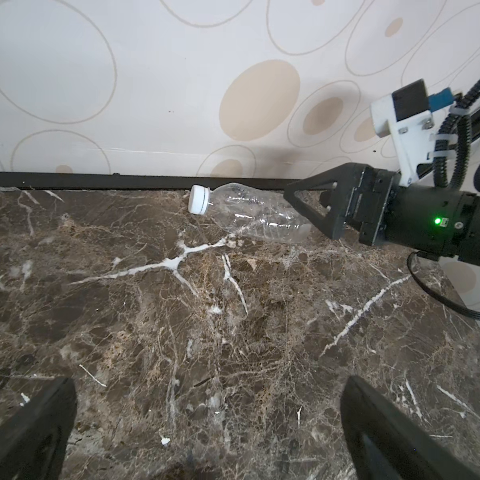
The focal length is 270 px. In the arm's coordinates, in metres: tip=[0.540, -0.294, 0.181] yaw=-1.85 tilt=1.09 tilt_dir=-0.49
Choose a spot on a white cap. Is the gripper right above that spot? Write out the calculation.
White cap: at (200, 192)
Going straight down, the gripper lands at: (132, 416)
Offset right in the image ≈ 0.045 m
Offset up in the image ≈ 0.210 m
Image right, in the arm's axes = (cos(yaw), sin(yaw)) = (cos(-1.85), sin(-1.85)) = (-0.276, -0.961)
Image up, in the arm's axes = (-sin(yaw), cos(yaw)) = (0.961, -0.276)
Move = offset right * image right + offset up * image up = 0.045 * (-0.276, -0.961) + 0.210 * (0.961, -0.276) = (0.189, -0.101) m
Target = tip + move = (0.540, -0.294) + (0.189, -0.101) = (0.729, -0.395) m
Distance to move = sqrt(0.189^2 + (-0.101)^2) = 0.214 m
Lined up (within 0.02 m)? 0.214 >= 0.02, so no
